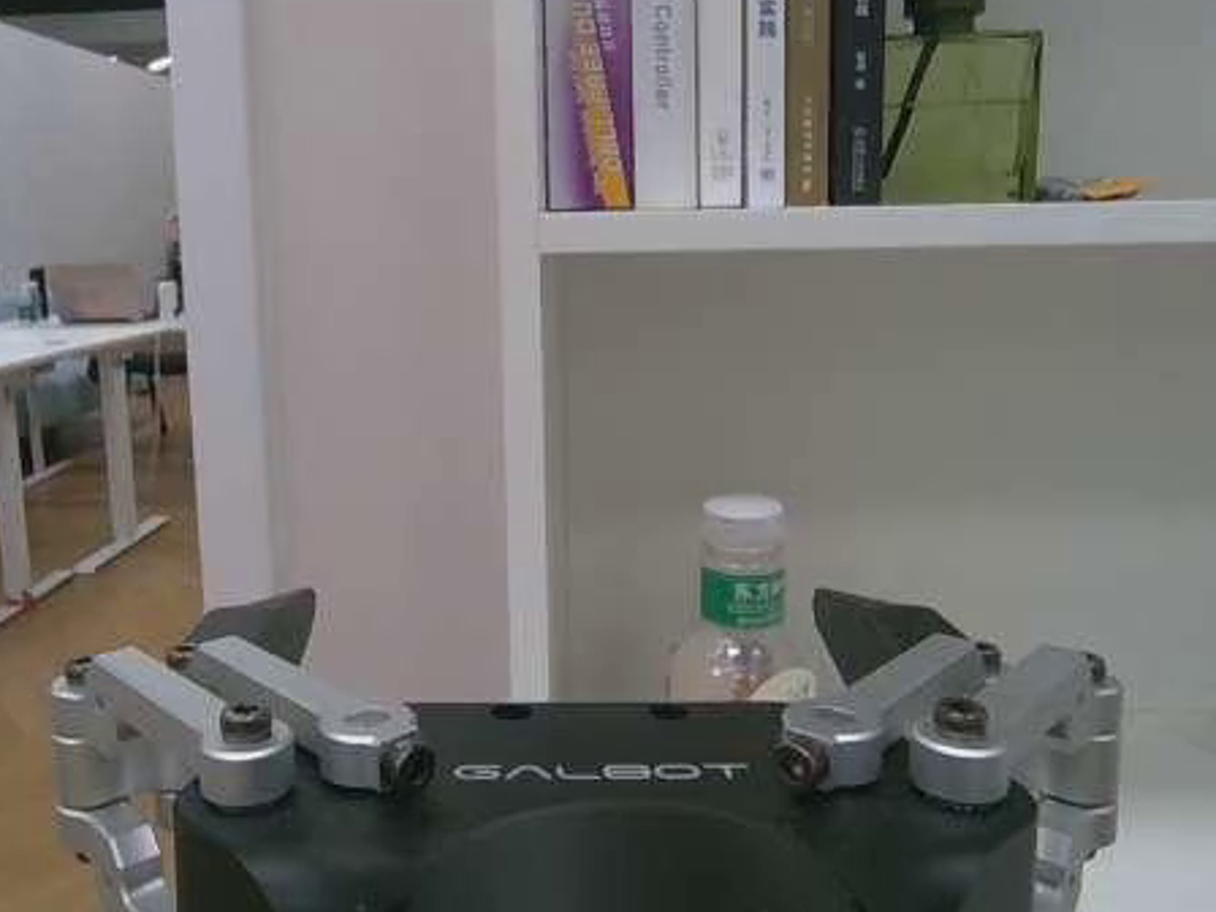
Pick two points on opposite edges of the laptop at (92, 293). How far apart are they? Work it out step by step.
Actual span ≈ 40.1 cm
Edges: (47, 293), (142, 293)
Span in the image = 142 - 47 = 95 px
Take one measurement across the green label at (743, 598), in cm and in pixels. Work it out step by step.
Actual span ≈ 3.8 cm
Edges: (701, 598), (783, 598)
Span in the image = 783 - 701 = 82 px
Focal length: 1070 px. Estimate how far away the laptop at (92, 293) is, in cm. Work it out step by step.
Distance = focal length · actual span / span in the image = 1070 · 40.1 / 95 = 451.7 cm
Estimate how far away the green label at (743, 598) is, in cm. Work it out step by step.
Distance = focal length · actual span / span in the image = 1070 · 3.8 / 82 = 49.6 cm
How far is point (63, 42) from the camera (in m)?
6.09
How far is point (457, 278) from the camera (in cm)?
72.3
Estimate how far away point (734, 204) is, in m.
0.51
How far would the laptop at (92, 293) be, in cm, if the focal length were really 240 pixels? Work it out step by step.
Distance = focal length · actual span / span in the image = 240 · 40.1 / 95 = 101.3 cm
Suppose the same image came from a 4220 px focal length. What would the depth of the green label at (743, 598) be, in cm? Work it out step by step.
Distance = focal length · actual span / span in the image = 4220 · 3.8 / 82 = 195.6 cm
